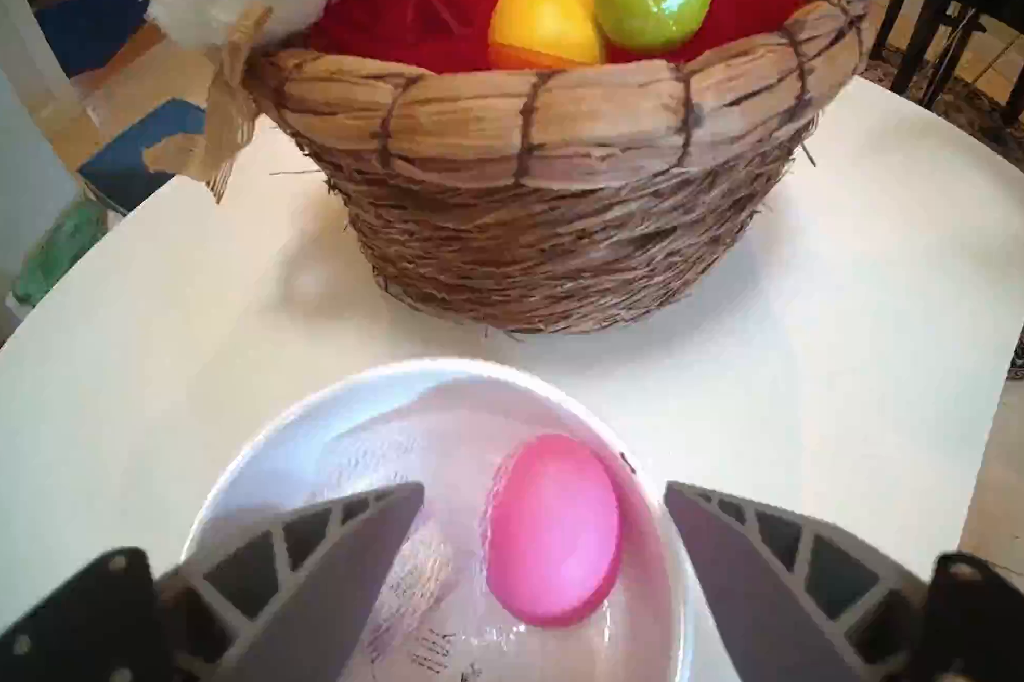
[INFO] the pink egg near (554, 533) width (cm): 3.6
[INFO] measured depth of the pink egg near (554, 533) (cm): 12.9
